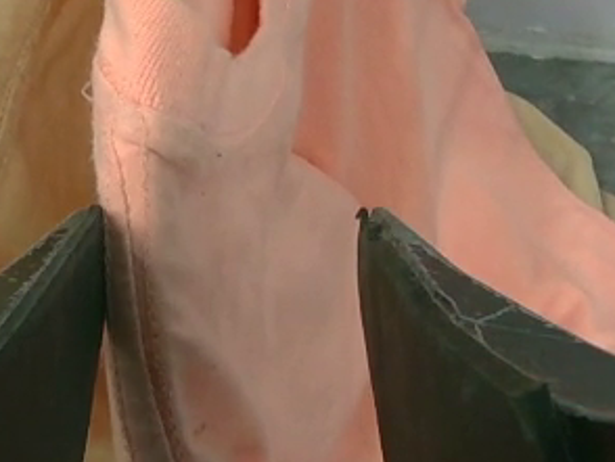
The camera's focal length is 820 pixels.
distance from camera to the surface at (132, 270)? Roughly 0.144 m.
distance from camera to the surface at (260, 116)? Roughly 0.167 m.
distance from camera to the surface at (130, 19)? Roughly 0.136 m.
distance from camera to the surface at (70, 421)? Roughly 0.115 m.
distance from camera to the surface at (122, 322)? Roughly 0.147 m.
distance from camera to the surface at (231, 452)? Roughly 0.175 m.
